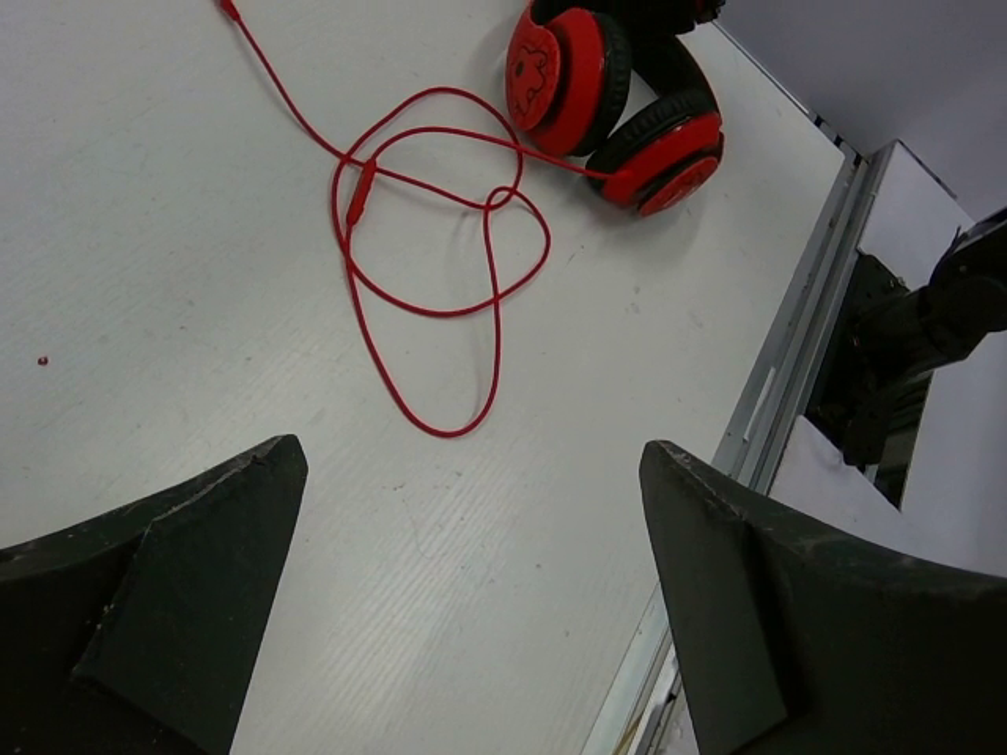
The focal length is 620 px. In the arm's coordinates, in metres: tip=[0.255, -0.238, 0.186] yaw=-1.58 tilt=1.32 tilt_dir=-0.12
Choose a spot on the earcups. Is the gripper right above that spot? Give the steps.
Earcups: pixel (617, 95)
Going straight down, the gripper lands at: (335, 549)
Gap right in the picture ~ 0.125 m
Gap up in the picture ~ 0.266 m
Picture right, in the arm's axes = (cos(yaw), sin(yaw)) = (cos(-1.58), sin(-1.58)) = (-0.009, -1.000)
Picture up, in the arm's axes = (-sin(yaw), cos(yaw)) = (1.000, -0.009)
Move = gap right * picture right + gap up * picture up = 0.125 * (-0.009, -1.000) + 0.266 * (1.000, -0.009) = (0.265, -0.127) m
Target = tip + move = (0.255, -0.238) + (0.265, -0.127) = (0.520, -0.365) m
Length of the move = sqrt(0.265**2 + (-0.127)**2) = 0.294 m
Lined up (within 0.02 m)? 0.294 >= 0.02, so no
